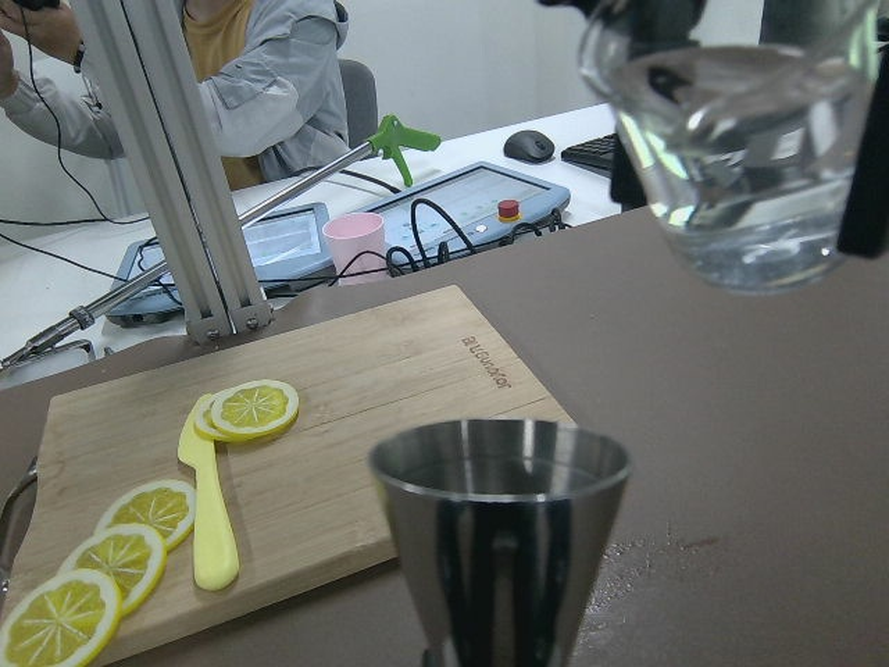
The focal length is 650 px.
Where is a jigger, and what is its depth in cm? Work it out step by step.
Position in the image: (502, 506)
Edges: (395, 543), (604, 543)
Apparent size = 604 − 395 = 209 px
Real size ≈ 3.3 cm
Distance from the camera = focal length × real size ÷ apparent size = 650 × 3.3 ÷ 209 = 10.3 cm
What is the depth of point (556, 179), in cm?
106.1
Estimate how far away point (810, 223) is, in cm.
15.2
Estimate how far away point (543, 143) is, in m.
1.15
